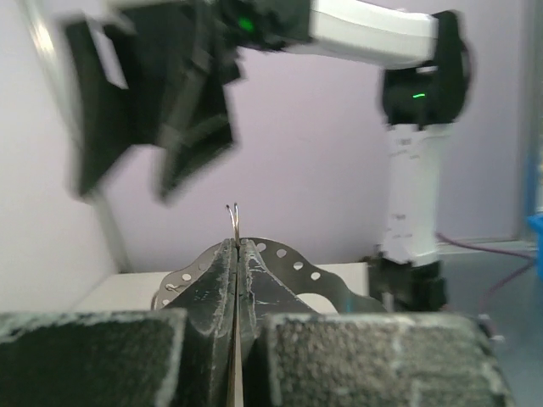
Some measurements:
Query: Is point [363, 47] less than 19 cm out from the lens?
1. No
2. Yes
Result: 1.
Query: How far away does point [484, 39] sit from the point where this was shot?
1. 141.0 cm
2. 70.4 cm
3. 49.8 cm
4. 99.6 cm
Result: 2.
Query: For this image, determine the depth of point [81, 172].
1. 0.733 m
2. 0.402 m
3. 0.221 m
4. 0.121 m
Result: 3.
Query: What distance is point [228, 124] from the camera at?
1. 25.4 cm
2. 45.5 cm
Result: 1.
